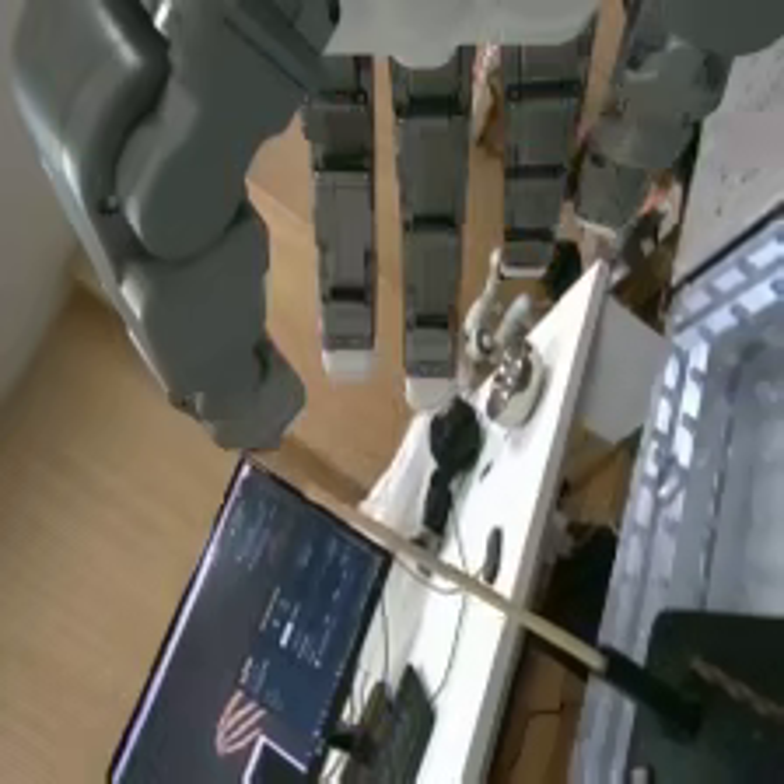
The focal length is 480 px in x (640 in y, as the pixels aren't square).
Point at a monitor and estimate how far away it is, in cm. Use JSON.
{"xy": [250, 680], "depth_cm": 84.8}
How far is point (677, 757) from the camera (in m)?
0.198
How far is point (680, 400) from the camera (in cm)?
30.7
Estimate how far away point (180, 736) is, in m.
0.830
